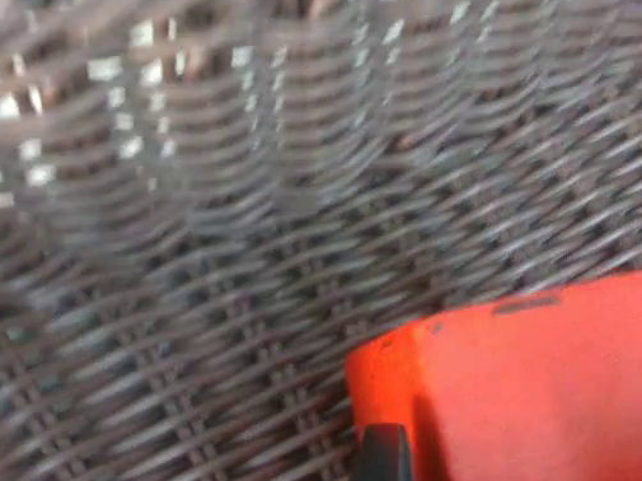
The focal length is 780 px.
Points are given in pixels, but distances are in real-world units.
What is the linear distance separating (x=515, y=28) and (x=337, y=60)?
46 mm

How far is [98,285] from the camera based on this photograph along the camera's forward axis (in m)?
0.16

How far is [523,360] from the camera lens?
0.397 feet

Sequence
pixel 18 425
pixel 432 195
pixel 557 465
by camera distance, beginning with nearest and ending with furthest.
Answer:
pixel 557 465 → pixel 18 425 → pixel 432 195

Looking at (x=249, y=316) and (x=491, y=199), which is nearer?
(x=249, y=316)

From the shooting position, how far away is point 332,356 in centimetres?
17.2

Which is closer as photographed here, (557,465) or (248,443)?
(557,465)

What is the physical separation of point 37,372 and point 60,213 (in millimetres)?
33

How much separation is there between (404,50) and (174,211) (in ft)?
0.19

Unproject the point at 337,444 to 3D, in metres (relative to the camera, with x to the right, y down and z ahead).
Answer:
(0.004, 0.044, 0.166)

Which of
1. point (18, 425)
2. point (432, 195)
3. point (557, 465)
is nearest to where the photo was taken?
point (557, 465)

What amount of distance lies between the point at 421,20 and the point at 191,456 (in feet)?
0.32

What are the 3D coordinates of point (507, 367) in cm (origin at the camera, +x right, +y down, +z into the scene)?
(2.9, 2.0, 12.0)

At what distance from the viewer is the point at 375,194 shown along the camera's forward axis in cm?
18.5

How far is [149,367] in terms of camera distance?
0.16m

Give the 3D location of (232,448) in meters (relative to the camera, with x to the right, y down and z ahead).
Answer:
(-0.018, 0.043, 0.162)

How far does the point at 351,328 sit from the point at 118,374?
51 millimetres

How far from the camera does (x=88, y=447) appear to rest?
0.511 feet

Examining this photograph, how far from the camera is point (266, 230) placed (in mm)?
177

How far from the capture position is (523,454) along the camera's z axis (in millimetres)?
117

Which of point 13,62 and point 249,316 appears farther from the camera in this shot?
point 249,316

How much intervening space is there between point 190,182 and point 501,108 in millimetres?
79

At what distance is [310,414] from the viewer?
0.17 metres
